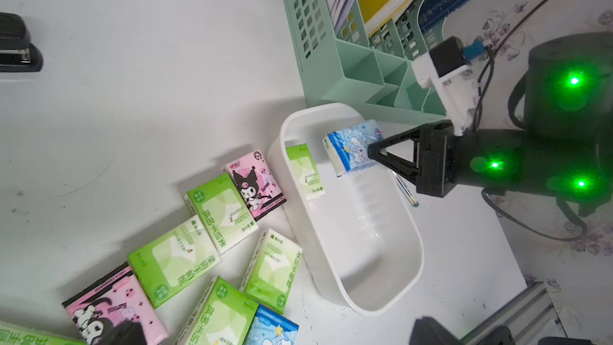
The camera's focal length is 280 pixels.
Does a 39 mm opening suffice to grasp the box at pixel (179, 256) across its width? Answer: no
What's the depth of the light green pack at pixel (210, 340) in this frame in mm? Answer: 265
